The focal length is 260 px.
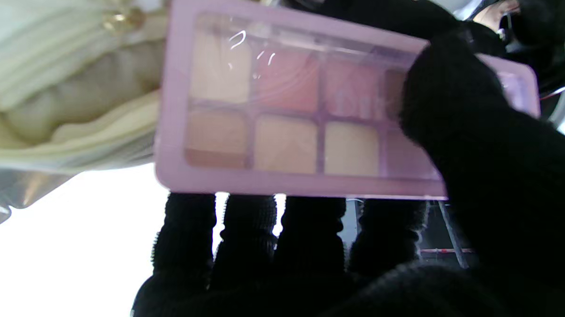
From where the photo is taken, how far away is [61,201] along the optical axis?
37.0 centimetres

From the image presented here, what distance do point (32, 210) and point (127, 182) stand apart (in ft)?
0.48

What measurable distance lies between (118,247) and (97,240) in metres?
0.04

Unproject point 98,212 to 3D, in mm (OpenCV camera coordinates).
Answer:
(-298, 87, 414)

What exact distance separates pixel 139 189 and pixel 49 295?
0.20 m

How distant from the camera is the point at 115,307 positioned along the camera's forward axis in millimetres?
404

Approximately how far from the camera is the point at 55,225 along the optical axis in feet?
1.17

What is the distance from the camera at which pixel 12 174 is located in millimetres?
325

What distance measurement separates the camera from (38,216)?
342 millimetres

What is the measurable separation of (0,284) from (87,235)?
0.11 m

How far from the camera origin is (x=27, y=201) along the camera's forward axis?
334 mm

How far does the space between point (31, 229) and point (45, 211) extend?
1.03 inches

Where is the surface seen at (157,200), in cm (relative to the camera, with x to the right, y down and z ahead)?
(-25.4, 8.4, 52.0)

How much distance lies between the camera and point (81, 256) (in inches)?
14.87

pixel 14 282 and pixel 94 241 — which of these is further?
pixel 94 241

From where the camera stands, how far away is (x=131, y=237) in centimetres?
45.5

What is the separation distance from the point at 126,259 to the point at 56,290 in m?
0.10

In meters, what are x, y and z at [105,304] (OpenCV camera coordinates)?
(-0.273, 0.226, 0.393)

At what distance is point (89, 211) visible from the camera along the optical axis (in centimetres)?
40.1
